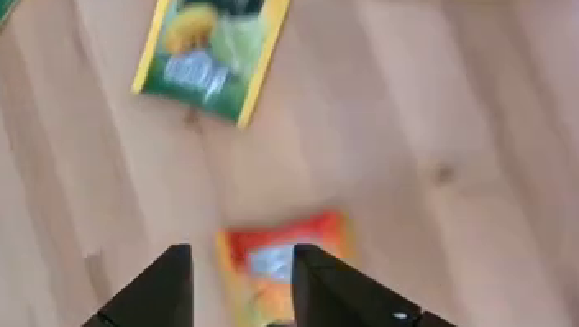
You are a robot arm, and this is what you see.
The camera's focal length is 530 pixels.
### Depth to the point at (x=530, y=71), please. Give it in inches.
9.1 in, roughly.

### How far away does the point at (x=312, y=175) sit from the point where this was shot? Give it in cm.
Its depth is about 25.1 cm.

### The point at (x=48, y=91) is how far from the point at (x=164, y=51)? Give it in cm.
About 7.7 cm.

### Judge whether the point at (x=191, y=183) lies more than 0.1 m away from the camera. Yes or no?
Yes

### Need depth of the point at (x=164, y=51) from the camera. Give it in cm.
26.1 cm.

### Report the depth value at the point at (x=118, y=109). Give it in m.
I'd estimate 0.272 m.

